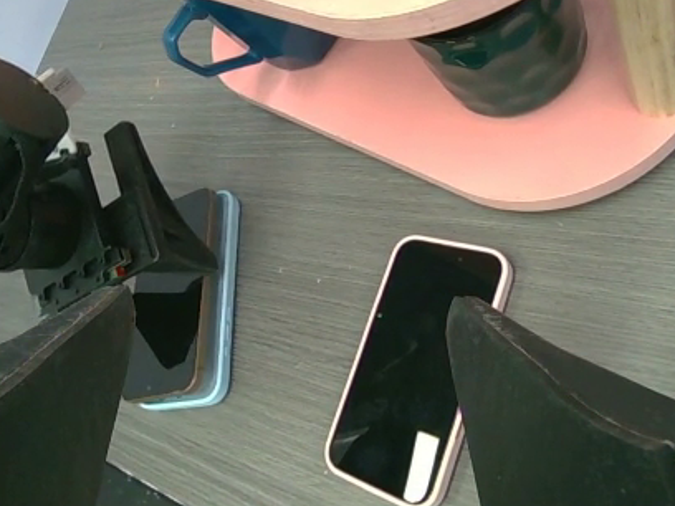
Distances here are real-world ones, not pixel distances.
Q1. Measure pixel [253, 435] to pixel [469, 146], straight line.
A1. 23 centimeters or so.

Q2. Measure pixel [25, 63] to pixel [138, 146], straight line.
A2. 50 centimeters or so.

Q3. Measure pixel [316, 4] to pixel [356, 425], straight line.
A3. 24 centimeters or so.

Q4. Depth of pixel [356, 425] from the viewer?
A4. Roughly 38 centimeters from the viewpoint.

Q5. From the camera's point of view, which is nearer: pixel [253, 435] or pixel [563, 447]?
A5. Going with pixel [563, 447].

Q6. So how far away from us is pixel [469, 146] in this picture?
A6. About 38 centimeters from the camera.

Q7. Which is farther from the spot the photo was taken from, pixel [316, 4] or pixel [138, 146]?
A7. I'd go with pixel [138, 146].

Q8. Find the depth of pixel [25, 63].
A8. It's about 80 centimeters away.

